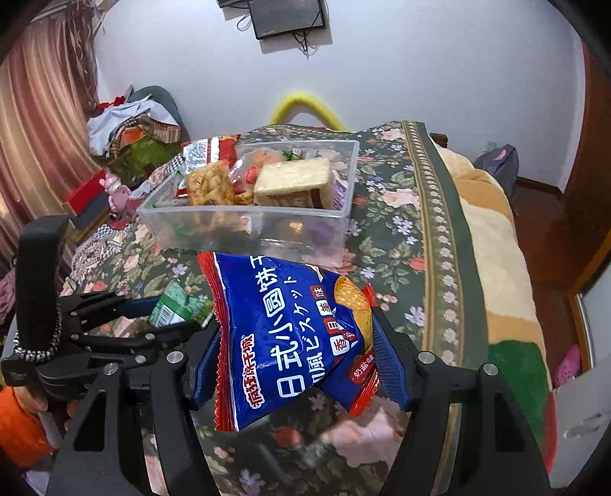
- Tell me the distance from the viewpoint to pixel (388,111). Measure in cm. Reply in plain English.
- From where the picture was taken, pixel (388,111) is about 113.4 cm away.
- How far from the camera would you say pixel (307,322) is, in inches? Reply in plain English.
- The distance between the lens and pixel (307,322) is 3.8 in.
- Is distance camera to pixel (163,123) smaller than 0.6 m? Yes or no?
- No
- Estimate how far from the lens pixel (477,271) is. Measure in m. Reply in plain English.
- The distance between the lens and pixel (477,271) is 0.186 m.
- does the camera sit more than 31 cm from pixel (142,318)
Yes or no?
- No
